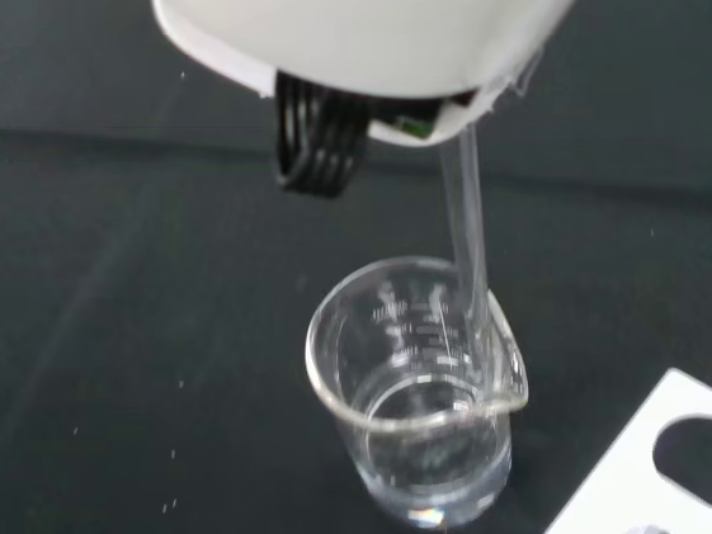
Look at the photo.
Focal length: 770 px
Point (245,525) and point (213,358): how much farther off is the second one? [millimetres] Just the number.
52
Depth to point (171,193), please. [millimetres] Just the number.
456
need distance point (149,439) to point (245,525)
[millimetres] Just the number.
66
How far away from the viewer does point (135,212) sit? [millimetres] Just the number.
452
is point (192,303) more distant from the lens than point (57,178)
No
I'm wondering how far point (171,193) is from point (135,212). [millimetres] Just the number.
24
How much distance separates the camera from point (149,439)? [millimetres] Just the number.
362
